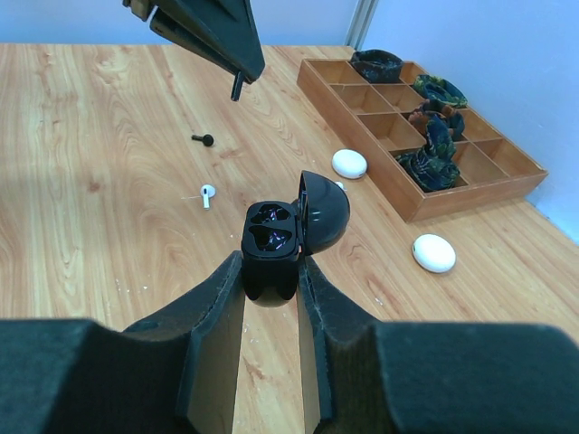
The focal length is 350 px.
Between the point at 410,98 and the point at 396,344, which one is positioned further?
the point at 410,98

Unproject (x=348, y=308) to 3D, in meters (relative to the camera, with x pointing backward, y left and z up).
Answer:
(-0.087, -0.015, -0.023)

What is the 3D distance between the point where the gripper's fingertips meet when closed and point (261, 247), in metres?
0.027

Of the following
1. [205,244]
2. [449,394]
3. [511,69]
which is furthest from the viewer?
[511,69]

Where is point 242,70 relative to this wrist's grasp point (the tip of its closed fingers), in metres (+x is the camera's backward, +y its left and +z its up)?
(-0.091, 0.024, 0.118)

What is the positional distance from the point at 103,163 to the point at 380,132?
1.323ft

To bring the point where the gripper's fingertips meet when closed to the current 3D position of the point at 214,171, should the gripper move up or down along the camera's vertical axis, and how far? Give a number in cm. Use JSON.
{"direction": "up", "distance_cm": 7.4}

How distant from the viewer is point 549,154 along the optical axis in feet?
1.773

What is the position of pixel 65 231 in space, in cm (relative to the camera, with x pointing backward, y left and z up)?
(-34.2, 21.7, -1.6)

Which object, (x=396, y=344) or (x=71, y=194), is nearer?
(x=396, y=344)

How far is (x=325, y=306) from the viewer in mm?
89

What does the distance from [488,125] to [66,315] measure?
0.651m

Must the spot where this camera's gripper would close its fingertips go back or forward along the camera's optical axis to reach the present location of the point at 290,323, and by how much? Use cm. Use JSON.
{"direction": "forward", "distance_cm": 17.9}

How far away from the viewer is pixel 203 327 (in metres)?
0.074

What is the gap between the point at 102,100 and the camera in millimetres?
492

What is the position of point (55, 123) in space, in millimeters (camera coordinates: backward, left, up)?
(-441, 292, 116)

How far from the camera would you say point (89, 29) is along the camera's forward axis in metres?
0.598

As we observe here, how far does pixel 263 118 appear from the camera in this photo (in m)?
0.546

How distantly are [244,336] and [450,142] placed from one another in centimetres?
34.8

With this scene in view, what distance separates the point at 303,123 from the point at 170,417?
1.754ft

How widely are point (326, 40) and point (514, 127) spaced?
460 millimetres

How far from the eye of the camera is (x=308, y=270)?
11.9 cm

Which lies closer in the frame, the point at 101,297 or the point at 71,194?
the point at 101,297

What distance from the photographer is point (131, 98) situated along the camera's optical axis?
0.510m

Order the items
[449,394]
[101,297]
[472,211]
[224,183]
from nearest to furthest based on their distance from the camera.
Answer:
[449,394]
[101,297]
[224,183]
[472,211]

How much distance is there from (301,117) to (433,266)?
31.1cm

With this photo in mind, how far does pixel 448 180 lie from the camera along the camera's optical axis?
1.437 ft
